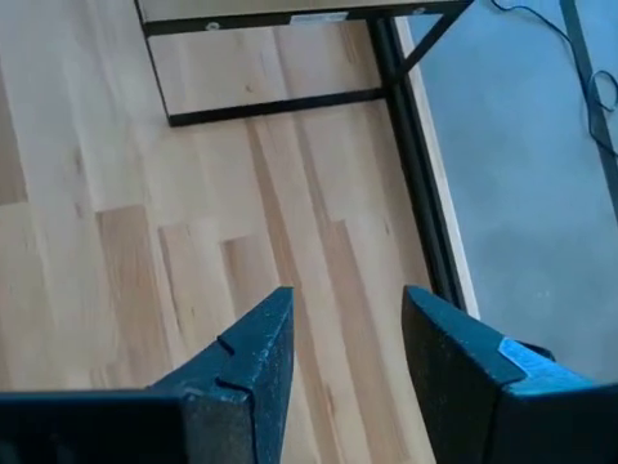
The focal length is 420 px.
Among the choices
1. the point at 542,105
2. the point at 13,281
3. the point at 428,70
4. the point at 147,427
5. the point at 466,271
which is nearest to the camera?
the point at 147,427

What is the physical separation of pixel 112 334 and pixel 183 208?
115mm

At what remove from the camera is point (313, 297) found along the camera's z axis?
374 millimetres

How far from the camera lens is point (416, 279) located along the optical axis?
0.400 meters

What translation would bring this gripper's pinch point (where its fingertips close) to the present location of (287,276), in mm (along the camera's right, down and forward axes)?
(-30, 20, 261)

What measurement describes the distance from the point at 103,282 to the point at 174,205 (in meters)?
0.083

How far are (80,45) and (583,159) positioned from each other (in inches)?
69.05

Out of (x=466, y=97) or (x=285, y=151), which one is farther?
(x=466, y=97)

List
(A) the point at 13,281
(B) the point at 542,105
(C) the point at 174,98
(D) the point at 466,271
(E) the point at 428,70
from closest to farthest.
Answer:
(A) the point at 13,281, (C) the point at 174,98, (D) the point at 466,271, (E) the point at 428,70, (B) the point at 542,105

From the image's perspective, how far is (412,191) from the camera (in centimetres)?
40.5

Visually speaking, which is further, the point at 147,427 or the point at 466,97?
the point at 466,97

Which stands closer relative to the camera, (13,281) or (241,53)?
(13,281)

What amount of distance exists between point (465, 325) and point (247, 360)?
4.3cm

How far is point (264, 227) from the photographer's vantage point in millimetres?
369

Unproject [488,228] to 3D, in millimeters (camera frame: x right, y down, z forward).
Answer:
(621, -11, 1442)

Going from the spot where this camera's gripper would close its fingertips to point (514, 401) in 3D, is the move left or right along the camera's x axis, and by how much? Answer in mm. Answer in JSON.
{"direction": "right", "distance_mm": 17}

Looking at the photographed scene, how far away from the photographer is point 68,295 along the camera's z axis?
32.5cm

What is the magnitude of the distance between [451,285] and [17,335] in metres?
0.365

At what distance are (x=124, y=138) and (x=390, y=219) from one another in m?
0.246

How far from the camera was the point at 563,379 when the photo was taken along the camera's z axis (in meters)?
0.061

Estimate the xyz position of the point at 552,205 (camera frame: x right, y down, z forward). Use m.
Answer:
(0.895, -0.097, 1.523)

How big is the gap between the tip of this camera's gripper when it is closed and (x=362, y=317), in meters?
0.283

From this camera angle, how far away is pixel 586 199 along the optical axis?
1.566m

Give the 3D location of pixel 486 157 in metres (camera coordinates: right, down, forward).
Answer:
(0.623, -0.260, 1.467)

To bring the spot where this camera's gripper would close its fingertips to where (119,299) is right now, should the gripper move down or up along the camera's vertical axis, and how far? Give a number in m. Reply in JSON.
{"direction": "down", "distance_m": 0.035}

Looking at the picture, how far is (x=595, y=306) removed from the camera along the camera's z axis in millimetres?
1530

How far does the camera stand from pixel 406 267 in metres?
0.399
